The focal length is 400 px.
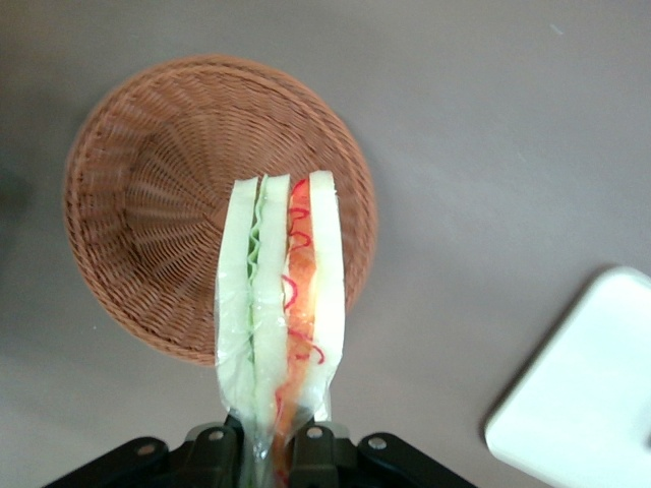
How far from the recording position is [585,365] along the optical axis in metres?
0.453

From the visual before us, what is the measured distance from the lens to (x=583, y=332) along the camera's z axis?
0.443 m

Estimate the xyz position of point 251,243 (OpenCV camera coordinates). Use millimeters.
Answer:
(-31, -2, 161)

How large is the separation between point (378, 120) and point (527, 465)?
453mm

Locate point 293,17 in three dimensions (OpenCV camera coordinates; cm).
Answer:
(-3.3, -22.0, 37.2)

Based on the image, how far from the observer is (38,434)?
492 mm

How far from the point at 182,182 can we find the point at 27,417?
367 millimetres

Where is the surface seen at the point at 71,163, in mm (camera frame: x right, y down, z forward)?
(-231, -78, 354)

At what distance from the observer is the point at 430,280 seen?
43.3 centimetres

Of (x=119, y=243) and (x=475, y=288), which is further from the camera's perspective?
(x=475, y=288)

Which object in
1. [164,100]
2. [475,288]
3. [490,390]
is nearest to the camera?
[164,100]

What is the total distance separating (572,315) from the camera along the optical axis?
1.437 ft

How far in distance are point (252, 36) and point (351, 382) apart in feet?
1.267

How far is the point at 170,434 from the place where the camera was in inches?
19.22

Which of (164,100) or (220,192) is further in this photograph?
(220,192)

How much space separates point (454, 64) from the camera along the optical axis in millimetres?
380

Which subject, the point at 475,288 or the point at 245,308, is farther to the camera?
the point at 475,288

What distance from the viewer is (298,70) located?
38.3cm

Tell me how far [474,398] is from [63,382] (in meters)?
0.494

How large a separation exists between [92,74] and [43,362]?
335mm

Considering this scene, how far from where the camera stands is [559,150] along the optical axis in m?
0.397

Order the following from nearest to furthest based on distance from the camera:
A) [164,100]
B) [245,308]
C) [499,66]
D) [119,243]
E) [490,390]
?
[245,308], [164,100], [499,66], [119,243], [490,390]

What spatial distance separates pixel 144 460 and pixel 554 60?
1.477ft
